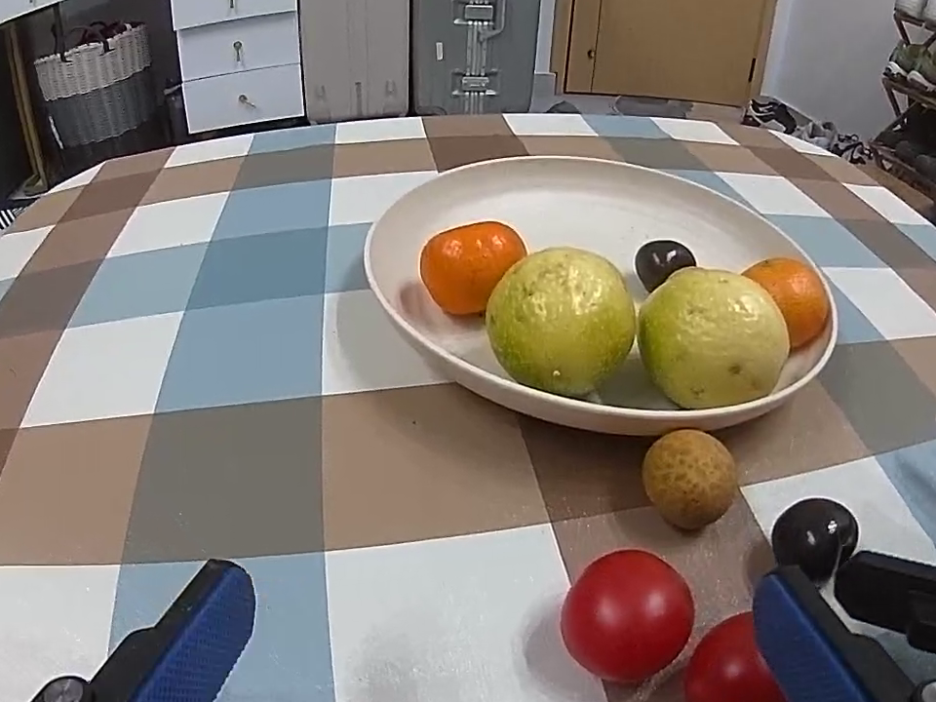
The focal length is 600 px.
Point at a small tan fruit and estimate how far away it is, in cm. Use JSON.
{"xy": [689, 470], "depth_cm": 15.9}
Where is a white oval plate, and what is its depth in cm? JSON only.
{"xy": [603, 206], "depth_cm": 30.9}
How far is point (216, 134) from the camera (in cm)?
143.1
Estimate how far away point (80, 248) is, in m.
0.279
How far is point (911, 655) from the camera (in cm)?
13.9
